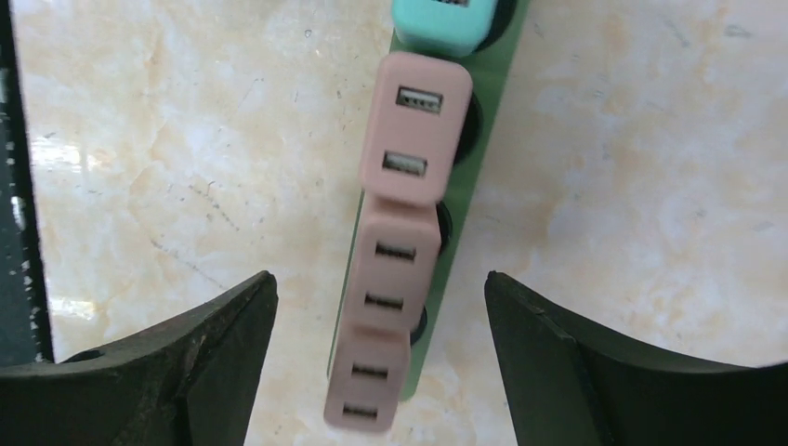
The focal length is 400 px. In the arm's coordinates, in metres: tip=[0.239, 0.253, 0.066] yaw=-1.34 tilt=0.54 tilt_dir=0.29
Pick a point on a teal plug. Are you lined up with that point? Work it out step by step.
Teal plug: pixel (447, 22)
Going straight down, the gripper lands at: (383, 281)
Offset right in the picture ~ 0.017 m
Offset up in the picture ~ 0.083 m
Picture right, in the arm's axes = (cos(yaw), sin(yaw)) = (cos(-1.34), sin(-1.34)) = (0.229, -0.973)
Picture up, in the arm's axes = (-sin(yaw), cos(yaw)) = (0.973, 0.229)
Move = offset right * picture right + offset up * picture up = 0.017 * (0.229, -0.973) + 0.083 * (0.973, 0.229) = (0.085, 0.002) m
Goal = tip + move = (0.239, 0.253) + (0.085, 0.002) = (0.324, 0.255) m
Length of the move = sqrt(0.085**2 + 0.002**2) = 0.085 m
Lined up (within 0.02 m)? 0.085 >= 0.02, so no
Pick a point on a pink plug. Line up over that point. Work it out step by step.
Pink plug: pixel (414, 130)
Going straight down, the gripper lands at: (383, 281)
Offset right in the picture ~ 0.009 m
Offset up in the picture ~ 0.056 m
Picture right, in the arm's axes = (cos(yaw), sin(yaw)) = (cos(-1.34), sin(-1.34)) = (0.229, -0.973)
Picture up, in the arm's axes = (-sin(yaw), cos(yaw)) = (0.973, 0.229)
Move = offset right * picture right + offset up * picture up = 0.009 * (0.229, -0.973) + 0.056 * (0.973, 0.229) = (0.057, 0.004) m
Goal = tip + move = (0.239, 0.253) + (0.057, 0.004) = (0.296, 0.257) m
Length of the move = sqrt(0.057**2 + 0.004**2) = 0.057 m
Lined up to begin with (within 0.02 m)? 0.057 >= 0.02, so no
